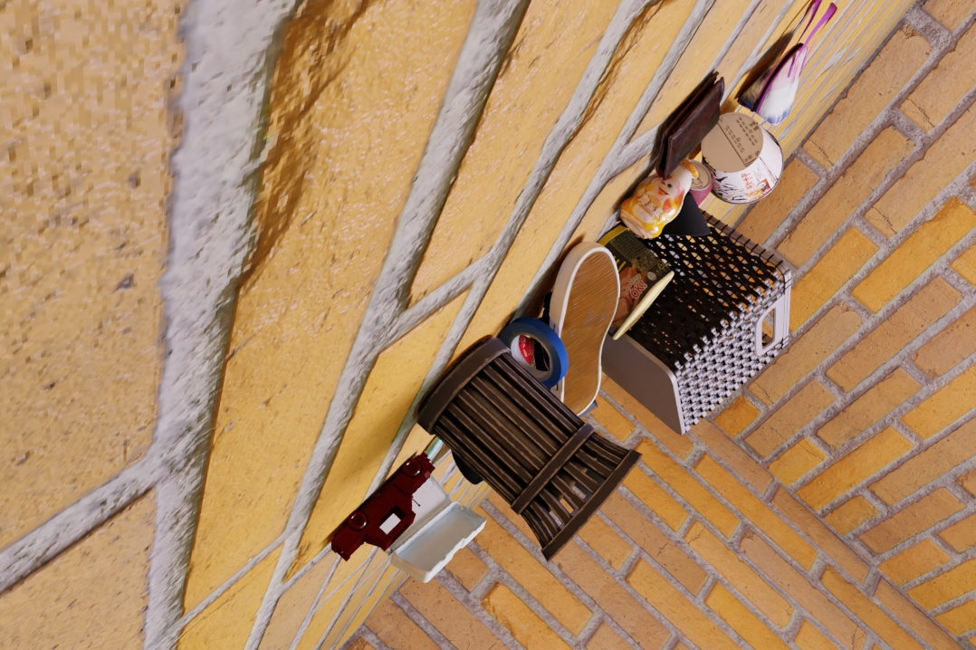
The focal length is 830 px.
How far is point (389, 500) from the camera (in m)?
1.110
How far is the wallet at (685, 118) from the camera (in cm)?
97.4
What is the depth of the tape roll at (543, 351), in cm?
102.8
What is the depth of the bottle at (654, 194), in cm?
105.2
